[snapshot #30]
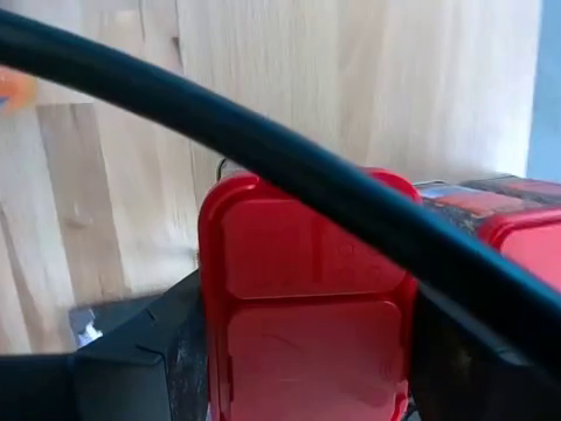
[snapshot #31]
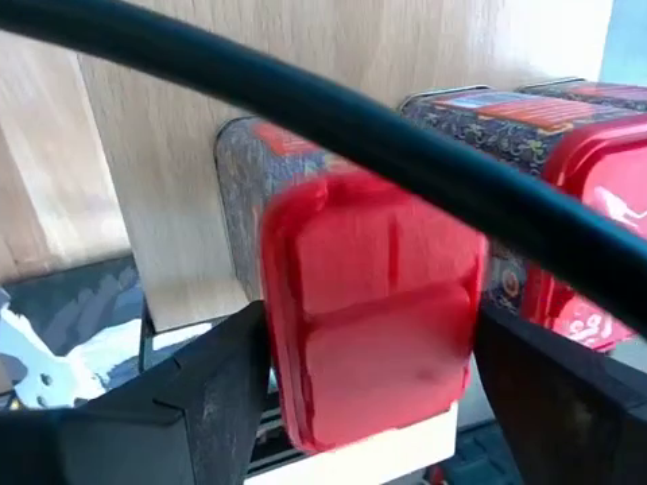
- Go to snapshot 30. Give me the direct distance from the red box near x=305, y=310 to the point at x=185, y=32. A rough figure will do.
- roughly 291mm
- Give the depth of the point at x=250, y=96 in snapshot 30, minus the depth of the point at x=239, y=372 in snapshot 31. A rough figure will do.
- 249mm
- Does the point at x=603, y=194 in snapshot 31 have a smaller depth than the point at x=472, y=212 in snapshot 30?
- yes
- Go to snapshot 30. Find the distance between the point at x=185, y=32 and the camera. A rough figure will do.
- roughly 305mm
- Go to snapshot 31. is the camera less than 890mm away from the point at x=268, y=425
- yes
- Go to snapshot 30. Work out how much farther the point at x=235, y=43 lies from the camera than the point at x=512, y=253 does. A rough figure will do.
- roughly 173mm
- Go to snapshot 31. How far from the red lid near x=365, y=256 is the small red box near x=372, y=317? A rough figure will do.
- roughly 15mm
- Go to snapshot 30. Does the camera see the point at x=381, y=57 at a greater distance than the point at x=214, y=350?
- yes
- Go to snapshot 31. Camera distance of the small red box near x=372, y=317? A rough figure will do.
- roughly 93mm
